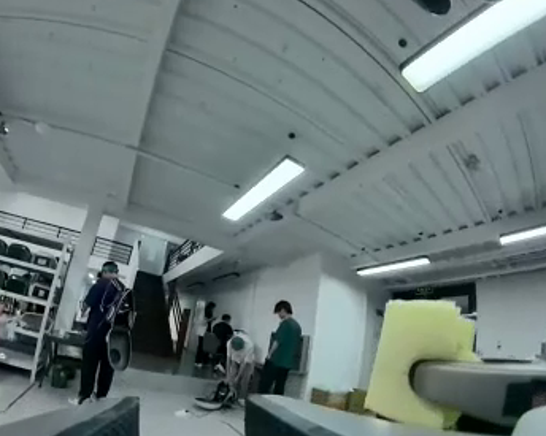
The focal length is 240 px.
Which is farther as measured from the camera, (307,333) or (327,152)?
(307,333)

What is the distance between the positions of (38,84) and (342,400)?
5331mm

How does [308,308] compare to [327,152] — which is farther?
[308,308]

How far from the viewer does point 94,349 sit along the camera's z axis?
160.2 cm

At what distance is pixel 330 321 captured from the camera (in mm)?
3740

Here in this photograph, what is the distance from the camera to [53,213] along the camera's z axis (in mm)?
4718

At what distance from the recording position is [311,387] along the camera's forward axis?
3.067 meters

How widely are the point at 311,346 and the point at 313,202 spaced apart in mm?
2126

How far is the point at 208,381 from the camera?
121.73 inches

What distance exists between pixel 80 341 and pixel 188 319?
3313 mm

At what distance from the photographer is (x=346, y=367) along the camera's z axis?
3.657 meters

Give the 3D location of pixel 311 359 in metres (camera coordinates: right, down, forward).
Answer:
(0.688, 2.035, 3.241)

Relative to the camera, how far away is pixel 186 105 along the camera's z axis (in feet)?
6.255

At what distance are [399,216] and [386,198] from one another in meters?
0.460

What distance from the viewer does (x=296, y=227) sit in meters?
3.567

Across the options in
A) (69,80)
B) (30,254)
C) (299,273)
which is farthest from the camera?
(299,273)

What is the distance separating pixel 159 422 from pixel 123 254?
4769 mm

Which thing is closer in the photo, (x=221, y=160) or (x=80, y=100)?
(x=80, y=100)

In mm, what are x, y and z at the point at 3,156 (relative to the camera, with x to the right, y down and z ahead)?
(-3209, -1084, 1848)

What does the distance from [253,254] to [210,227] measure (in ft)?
3.358

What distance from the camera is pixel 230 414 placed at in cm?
236.5

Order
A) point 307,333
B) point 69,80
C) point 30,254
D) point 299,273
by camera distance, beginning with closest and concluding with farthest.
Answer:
1. point 69,80
2. point 30,254
3. point 307,333
4. point 299,273

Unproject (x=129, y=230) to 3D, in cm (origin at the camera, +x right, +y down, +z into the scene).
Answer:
(-360.4, 18.5, 537.2)
